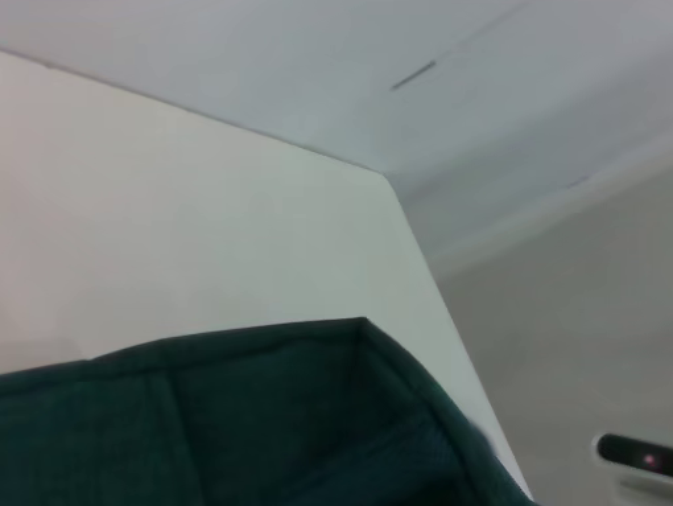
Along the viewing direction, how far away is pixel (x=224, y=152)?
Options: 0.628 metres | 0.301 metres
0.628 metres
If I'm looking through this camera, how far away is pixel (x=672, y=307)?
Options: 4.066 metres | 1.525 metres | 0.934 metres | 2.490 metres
1.525 metres
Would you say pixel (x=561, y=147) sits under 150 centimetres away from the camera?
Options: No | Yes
Yes
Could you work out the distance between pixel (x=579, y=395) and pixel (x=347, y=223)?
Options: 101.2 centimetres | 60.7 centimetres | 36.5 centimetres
101.2 centimetres
